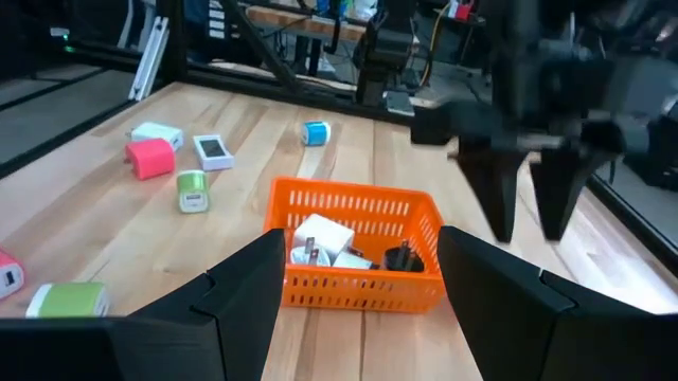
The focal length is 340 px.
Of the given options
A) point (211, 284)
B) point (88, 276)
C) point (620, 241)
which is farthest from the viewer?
point (620, 241)

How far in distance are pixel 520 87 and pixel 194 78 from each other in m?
0.56

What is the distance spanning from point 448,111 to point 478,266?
173 mm

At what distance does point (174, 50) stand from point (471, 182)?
554 mm

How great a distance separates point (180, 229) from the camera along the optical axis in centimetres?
32.4

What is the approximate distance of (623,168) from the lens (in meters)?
2.81

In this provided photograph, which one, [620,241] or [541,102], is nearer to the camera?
[541,102]

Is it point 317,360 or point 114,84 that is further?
point 114,84

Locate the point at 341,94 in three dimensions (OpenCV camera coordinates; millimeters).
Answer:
(8, -175, 659)

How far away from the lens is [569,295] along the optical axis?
6.3 centimetres

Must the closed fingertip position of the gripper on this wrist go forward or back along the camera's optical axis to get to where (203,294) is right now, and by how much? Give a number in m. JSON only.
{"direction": "back", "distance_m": 0.044}

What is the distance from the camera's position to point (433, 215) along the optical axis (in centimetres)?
31.6

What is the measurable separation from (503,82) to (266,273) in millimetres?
245

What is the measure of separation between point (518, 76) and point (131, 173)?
0.39 meters

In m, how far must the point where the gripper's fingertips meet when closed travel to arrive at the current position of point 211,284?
0.05

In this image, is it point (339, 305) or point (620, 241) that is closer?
point (339, 305)

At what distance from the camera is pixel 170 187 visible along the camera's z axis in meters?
0.37

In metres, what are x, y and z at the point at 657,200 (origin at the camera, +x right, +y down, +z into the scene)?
(2.266, 0.099, 2.420)

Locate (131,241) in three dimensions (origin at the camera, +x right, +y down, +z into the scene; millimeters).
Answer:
(-180, 48, 300)

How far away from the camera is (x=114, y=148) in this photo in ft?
1.36

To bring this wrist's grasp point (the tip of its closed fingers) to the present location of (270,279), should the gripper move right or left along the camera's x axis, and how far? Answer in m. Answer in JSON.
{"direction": "left", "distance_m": 0.028}

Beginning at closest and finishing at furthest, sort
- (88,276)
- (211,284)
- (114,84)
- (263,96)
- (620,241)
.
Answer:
(211,284)
(88,276)
(620,241)
(263,96)
(114,84)

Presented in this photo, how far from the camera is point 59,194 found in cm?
33.3

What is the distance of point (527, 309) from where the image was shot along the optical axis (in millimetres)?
65

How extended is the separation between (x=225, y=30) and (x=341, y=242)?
5.156ft

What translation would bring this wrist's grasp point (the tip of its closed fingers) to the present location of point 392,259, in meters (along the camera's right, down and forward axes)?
(0.035, 0.042, 0.179)

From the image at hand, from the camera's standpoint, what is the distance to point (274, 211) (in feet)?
0.98
